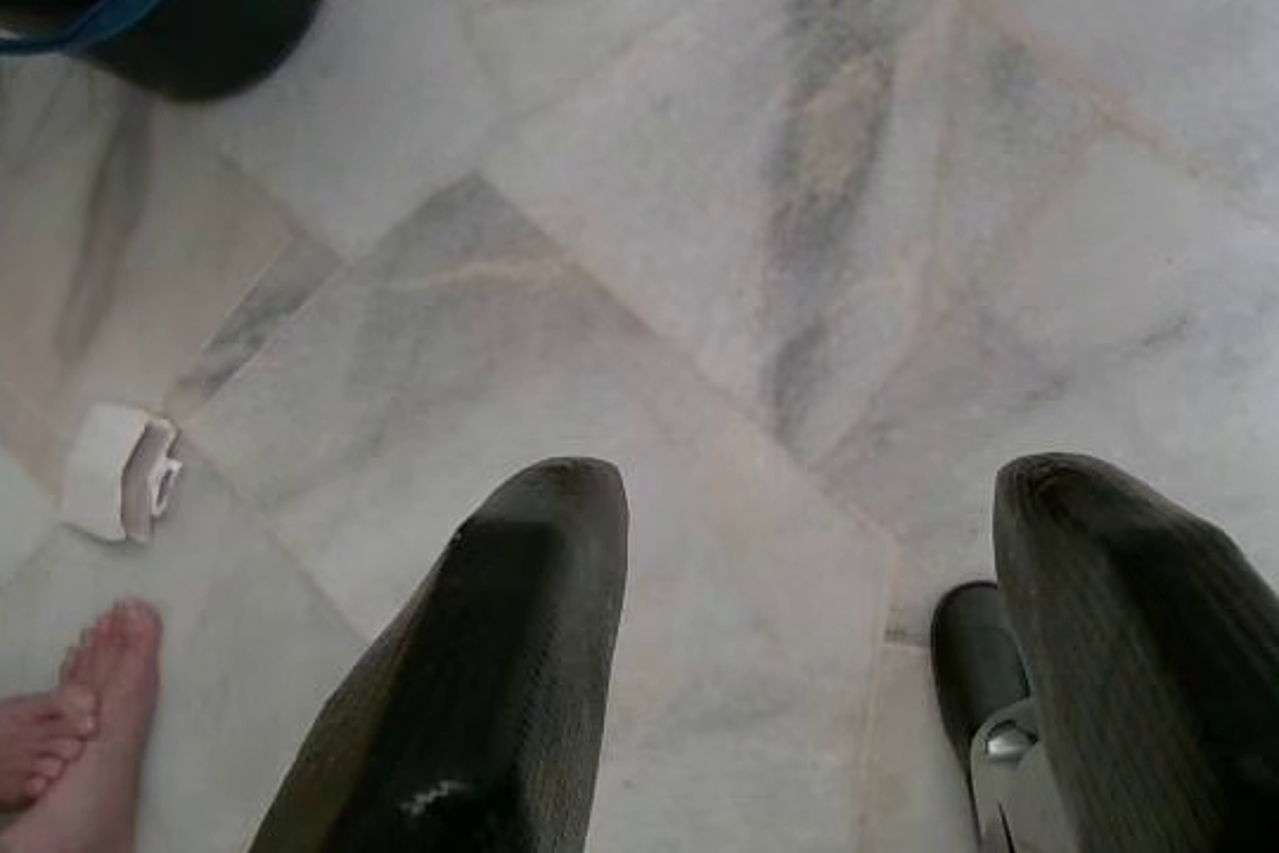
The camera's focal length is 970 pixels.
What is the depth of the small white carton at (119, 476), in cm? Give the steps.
True span ≈ 11.5 cm
Endpoints: (97, 539), (143, 410)
Apparent span = √((143 − 97)² + (539 − 410)²) = 137 px
Depth = focal length × true span ÷ apparent span = 970 × 11.5 ÷ 137 = 81.4 cm
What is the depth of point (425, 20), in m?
0.803
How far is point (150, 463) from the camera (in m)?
0.804
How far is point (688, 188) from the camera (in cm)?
71.6
